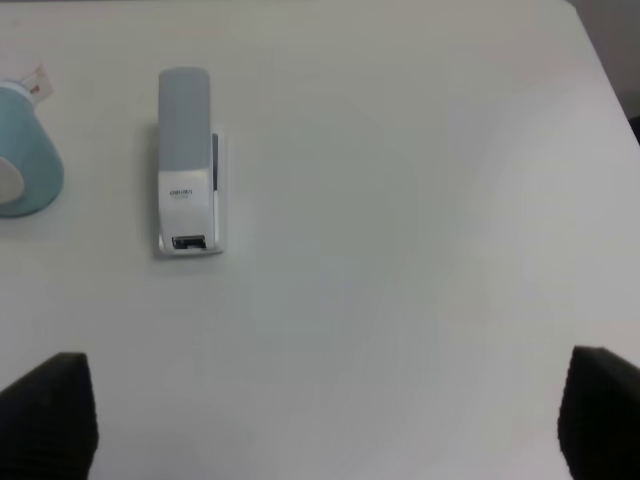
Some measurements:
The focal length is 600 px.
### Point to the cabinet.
No cabinet in view, so I can't say.

### Find the distance between the stapler at (185, 165) and pixel (246, 182). Give it in centimeters.
It comes to 8.0 cm.

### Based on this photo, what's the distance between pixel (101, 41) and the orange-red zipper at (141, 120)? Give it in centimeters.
I can't spot any orange-red zipper.

